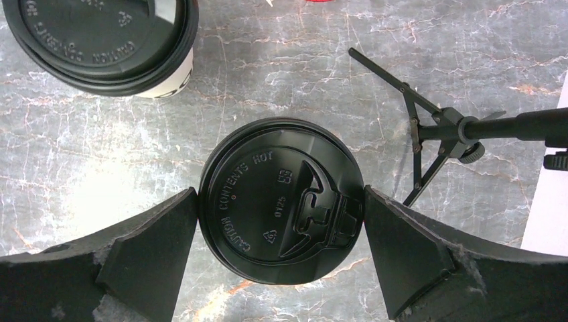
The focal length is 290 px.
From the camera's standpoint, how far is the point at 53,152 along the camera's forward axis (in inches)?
9.55

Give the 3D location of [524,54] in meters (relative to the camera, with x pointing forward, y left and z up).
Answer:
(0.322, -0.272, 0.121)

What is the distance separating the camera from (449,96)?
0.31m

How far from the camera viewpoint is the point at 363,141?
29.2cm

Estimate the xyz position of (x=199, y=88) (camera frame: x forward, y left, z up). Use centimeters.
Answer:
(26.2, 7.5, 6.7)

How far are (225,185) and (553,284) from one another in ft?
0.38

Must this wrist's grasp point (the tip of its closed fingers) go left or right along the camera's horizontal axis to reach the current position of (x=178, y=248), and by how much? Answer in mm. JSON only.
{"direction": "left", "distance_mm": 42}

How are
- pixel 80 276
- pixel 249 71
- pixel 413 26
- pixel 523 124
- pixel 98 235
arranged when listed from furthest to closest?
pixel 413 26 → pixel 249 71 → pixel 523 124 → pixel 98 235 → pixel 80 276

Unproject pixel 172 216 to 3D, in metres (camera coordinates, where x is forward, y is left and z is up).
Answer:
(0.115, 0.044, -0.022)

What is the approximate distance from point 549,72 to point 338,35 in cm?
25.6

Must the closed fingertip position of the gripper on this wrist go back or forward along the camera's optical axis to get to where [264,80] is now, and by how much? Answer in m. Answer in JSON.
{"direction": "forward", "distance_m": 0.122}

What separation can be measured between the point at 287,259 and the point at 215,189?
0.159ft

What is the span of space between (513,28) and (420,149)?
0.612 ft

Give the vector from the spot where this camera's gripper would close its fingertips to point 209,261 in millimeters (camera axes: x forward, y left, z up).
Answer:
(120, 67, -76)

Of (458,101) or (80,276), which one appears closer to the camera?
(80,276)

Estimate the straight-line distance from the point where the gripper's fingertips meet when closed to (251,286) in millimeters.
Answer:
167

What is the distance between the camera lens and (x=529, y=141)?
329 mm

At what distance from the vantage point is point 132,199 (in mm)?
256

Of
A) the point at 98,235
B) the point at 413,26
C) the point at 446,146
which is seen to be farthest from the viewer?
the point at 413,26

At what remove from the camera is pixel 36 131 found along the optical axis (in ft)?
0.79

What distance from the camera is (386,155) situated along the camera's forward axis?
11.70 inches

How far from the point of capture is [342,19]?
0.926 feet

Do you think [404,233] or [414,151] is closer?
[404,233]

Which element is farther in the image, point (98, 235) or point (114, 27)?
point (114, 27)

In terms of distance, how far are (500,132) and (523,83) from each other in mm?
187

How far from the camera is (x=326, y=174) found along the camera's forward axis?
142mm

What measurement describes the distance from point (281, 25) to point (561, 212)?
0.38m
